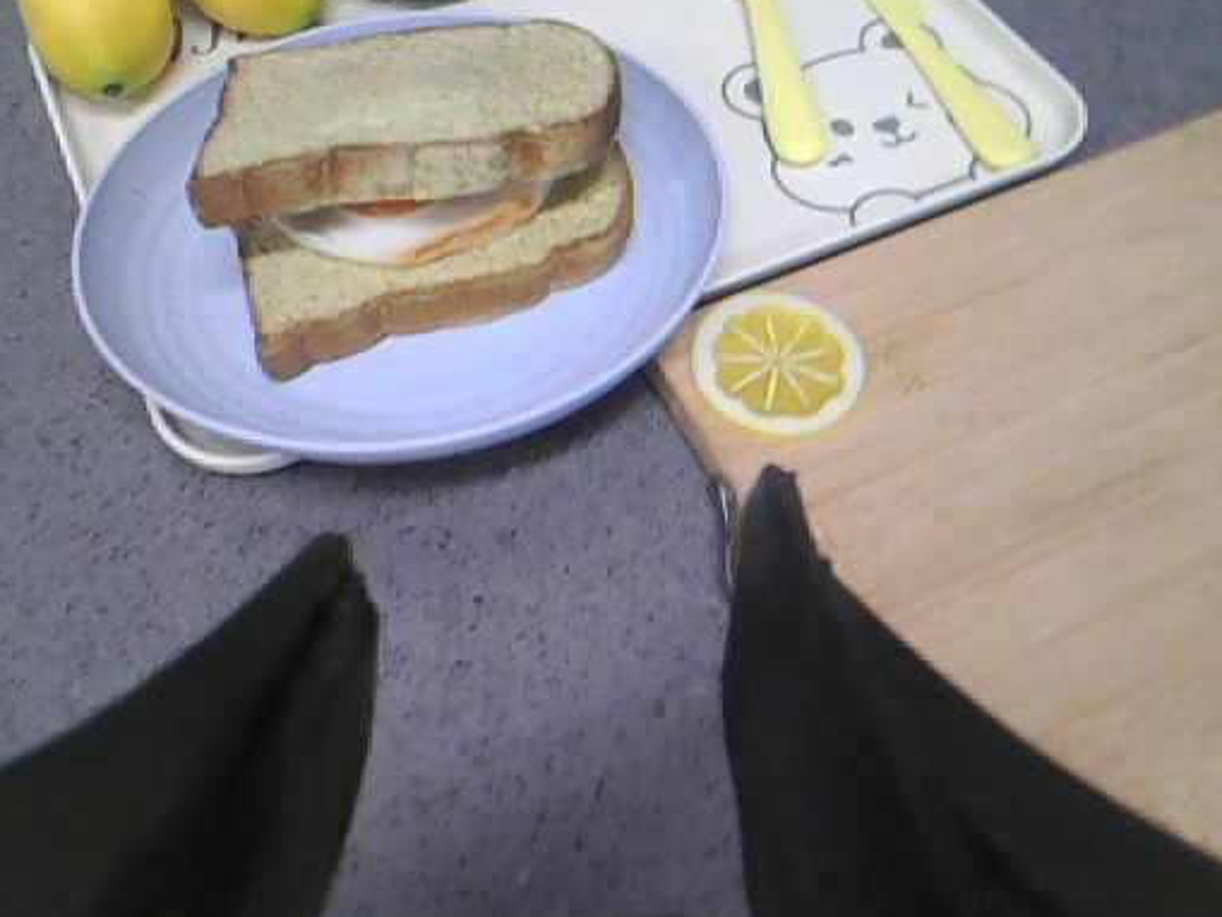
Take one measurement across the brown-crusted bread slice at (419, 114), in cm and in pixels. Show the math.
Physical size: about 13.7 cm
Endpoints: (206, 143), (620, 87)
Size in pixels = sqrt((620 - 206)^2 + (143 - 87)^2) = 418 px
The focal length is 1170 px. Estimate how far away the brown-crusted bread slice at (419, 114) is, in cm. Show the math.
Distance = focal length * physical size / size in pixels = 1170 * 13.7 / 418 = 38.3 cm
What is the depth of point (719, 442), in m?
0.376
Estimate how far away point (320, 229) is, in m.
0.396
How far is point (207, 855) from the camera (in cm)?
7.5
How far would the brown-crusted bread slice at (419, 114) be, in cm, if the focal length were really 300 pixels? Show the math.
Distance = focal length * physical size / size in pixels = 300 * 13.7 / 418 = 9.8 cm
